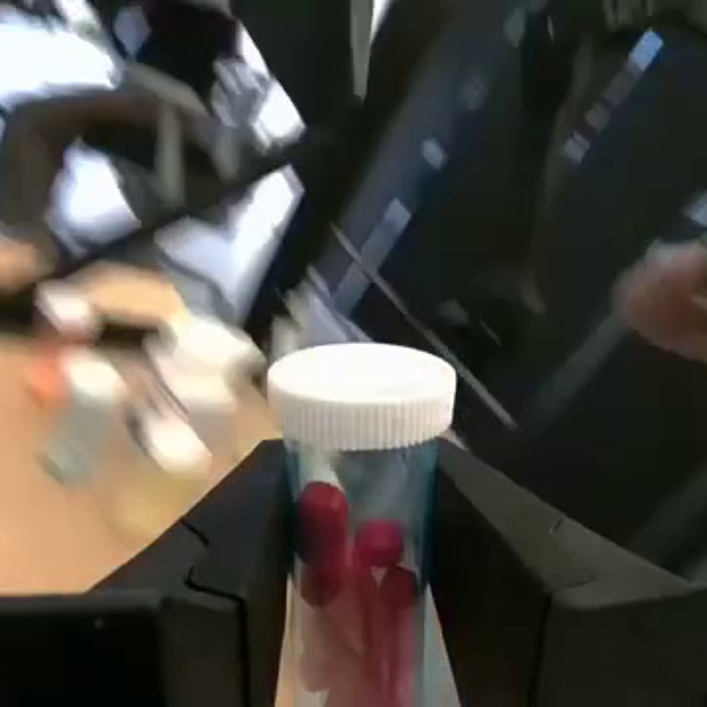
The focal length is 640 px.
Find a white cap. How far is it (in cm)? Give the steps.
Position in the image: (358, 393)
Edges: (270, 397), (454, 397)
Apparent span = 454 - 270 = 184 px
True span ~ 2.5 cm
Distance = focal length * true span / apparent span = 640 * 2.5 / 184 = 8.7 cm
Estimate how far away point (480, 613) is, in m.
0.074
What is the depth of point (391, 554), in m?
0.086
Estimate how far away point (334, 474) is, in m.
0.084
